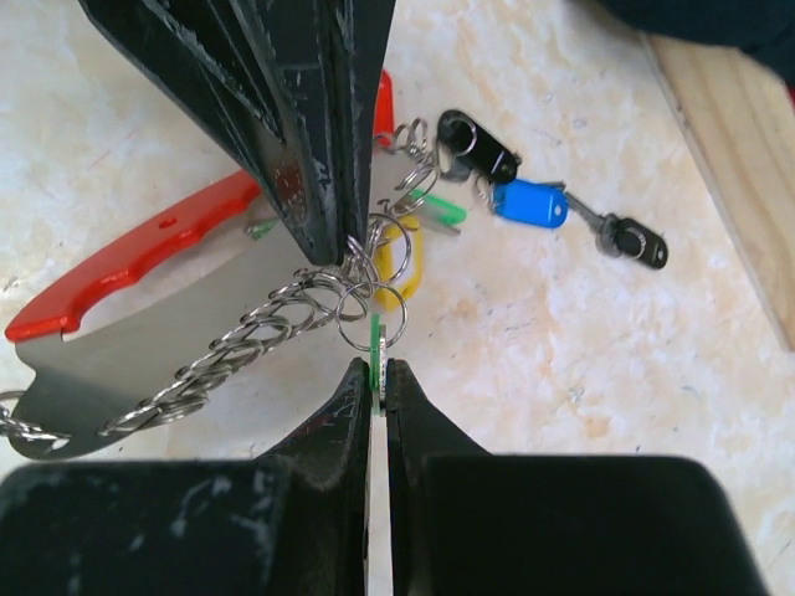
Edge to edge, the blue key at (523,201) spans 22 millimetres.
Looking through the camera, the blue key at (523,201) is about 253 millimetres away.
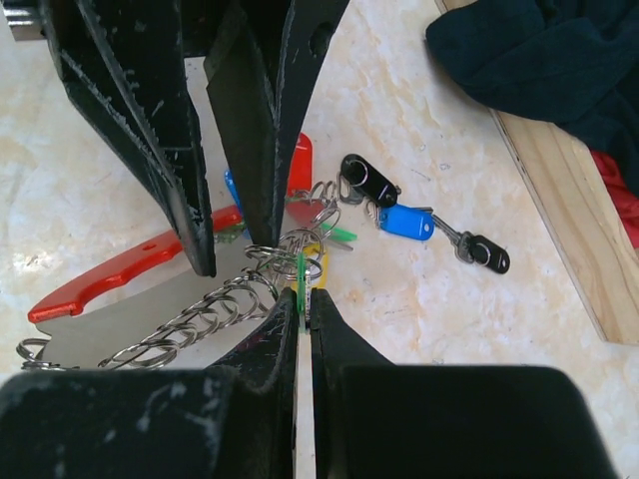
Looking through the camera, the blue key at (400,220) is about 283 millimetres away.
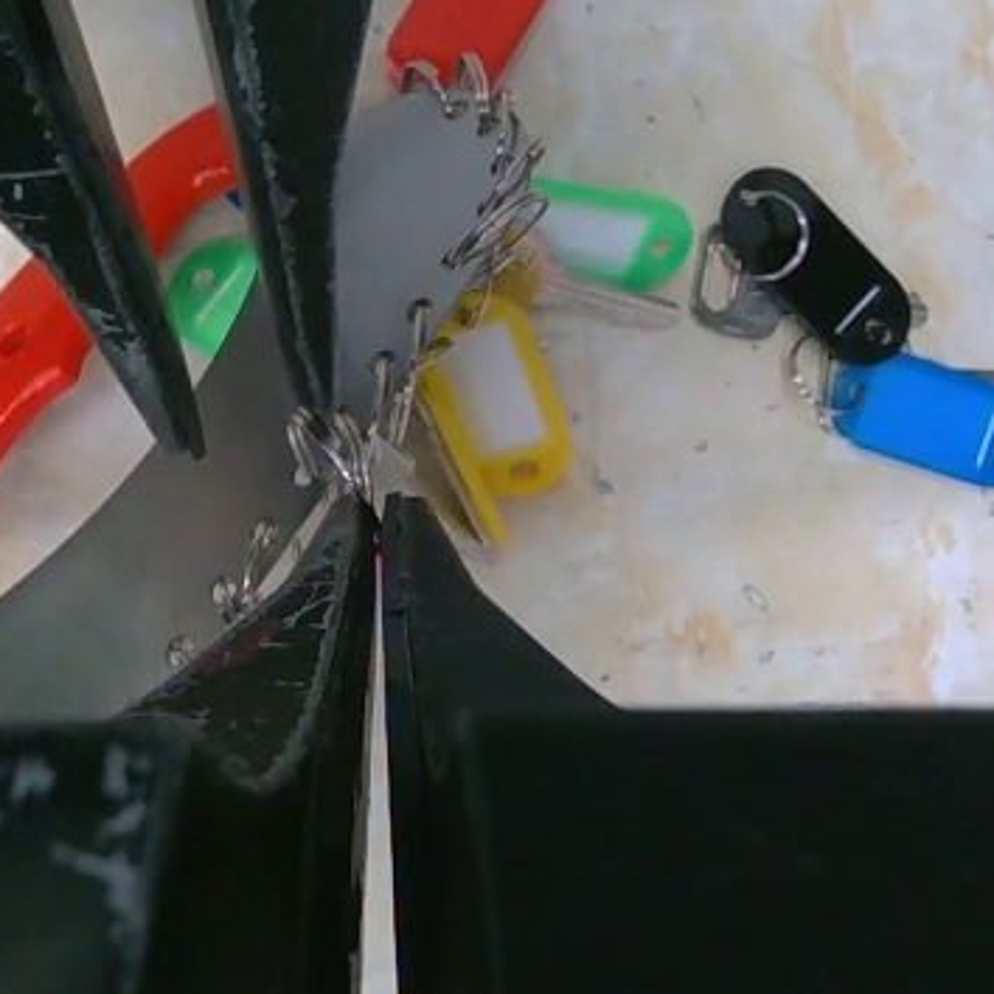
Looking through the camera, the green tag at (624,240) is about 220 millimetres away.
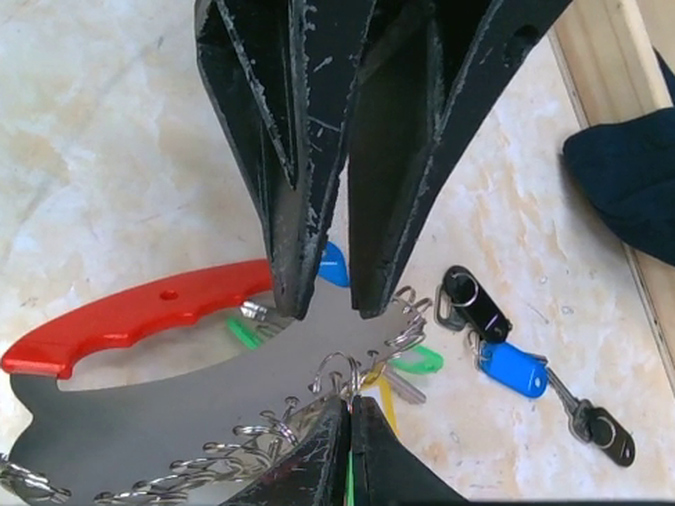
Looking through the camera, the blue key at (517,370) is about 297 millimetres away.
